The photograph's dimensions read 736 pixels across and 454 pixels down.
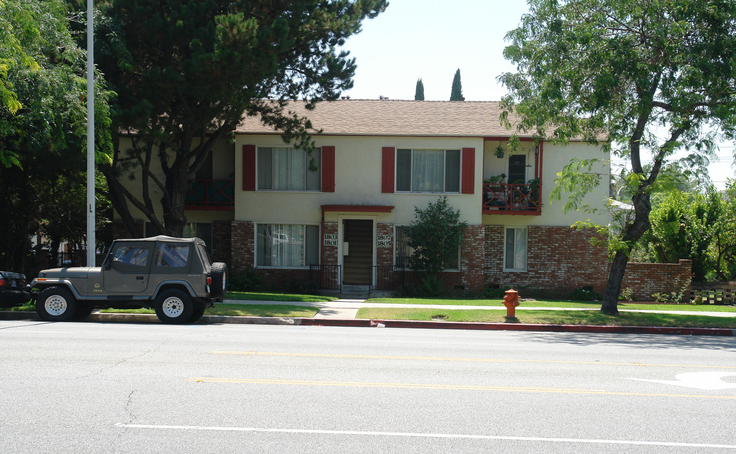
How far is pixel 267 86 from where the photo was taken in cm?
1927

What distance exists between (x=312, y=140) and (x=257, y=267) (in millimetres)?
5082

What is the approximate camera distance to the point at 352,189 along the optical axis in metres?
22.3

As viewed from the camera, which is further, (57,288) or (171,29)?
(171,29)

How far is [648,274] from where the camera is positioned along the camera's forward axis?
72.8 ft

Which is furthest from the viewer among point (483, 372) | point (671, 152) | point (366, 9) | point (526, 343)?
point (366, 9)

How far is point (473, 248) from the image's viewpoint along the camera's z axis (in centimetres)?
2194

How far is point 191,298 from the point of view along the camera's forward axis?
43.4 feet

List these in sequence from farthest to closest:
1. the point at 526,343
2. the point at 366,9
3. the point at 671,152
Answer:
the point at 366,9 > the point at 671,152 > the point at 526,343

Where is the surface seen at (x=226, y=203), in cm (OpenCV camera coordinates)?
(-525, -86, 2266)

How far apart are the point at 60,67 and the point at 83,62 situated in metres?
0.97

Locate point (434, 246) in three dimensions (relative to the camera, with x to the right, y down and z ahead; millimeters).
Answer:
(2294, 666, 21125)

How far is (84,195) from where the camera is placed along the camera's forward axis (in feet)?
68.8

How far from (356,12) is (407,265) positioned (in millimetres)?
8809

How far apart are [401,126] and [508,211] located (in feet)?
16.4

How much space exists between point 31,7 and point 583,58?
13.3 metres

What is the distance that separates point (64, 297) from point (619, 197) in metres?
15.5

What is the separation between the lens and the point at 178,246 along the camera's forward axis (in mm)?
13227

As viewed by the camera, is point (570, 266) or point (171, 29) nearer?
point (171, 29)

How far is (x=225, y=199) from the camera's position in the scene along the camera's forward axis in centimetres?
2289

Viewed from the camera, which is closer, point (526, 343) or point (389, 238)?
point (526, 343)

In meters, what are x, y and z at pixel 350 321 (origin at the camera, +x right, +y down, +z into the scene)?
(-0.43, 2.36, 15.25)

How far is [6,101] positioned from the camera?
501 inches
